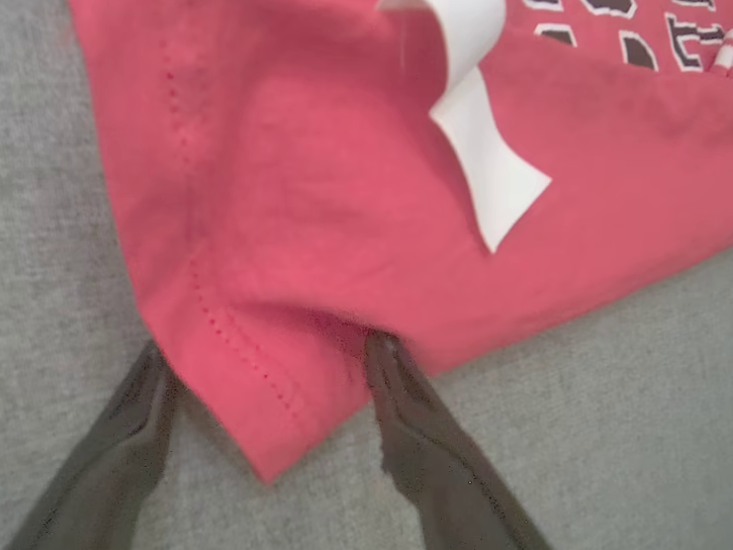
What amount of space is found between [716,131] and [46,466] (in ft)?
0.822

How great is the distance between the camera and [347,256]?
0.106 meters

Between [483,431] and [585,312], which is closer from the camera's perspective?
[483,431]

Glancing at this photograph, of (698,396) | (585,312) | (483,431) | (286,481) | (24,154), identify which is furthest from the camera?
(698,396)

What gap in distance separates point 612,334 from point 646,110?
3.01 inches

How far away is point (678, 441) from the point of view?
200 millimetres

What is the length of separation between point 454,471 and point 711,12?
0.283 m

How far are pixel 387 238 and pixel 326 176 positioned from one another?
0.020 meters

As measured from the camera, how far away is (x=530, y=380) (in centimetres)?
15.1

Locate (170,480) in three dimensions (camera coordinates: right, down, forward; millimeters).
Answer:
(-37, 40, 88)

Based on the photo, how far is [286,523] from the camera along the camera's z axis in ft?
0.330

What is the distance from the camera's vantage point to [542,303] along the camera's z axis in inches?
5.54

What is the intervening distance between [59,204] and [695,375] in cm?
22.6

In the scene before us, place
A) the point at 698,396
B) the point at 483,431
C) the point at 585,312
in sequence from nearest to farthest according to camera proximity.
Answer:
the point at 483,431
the point at 585,312
the point at 698,396

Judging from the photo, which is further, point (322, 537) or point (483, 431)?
point (483, 431)

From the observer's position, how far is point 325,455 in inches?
4.24

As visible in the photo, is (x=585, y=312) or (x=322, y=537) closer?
(x=322, y=537)

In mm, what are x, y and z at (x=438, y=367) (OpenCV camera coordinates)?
(16, 22, 121)

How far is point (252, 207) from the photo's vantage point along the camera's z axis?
0.096m

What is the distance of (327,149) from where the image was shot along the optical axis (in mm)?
103

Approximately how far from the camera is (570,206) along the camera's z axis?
6.11 inches

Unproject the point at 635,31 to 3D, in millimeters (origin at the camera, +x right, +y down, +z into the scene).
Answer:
(101, -93, 211)

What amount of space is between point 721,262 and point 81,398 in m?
0.250
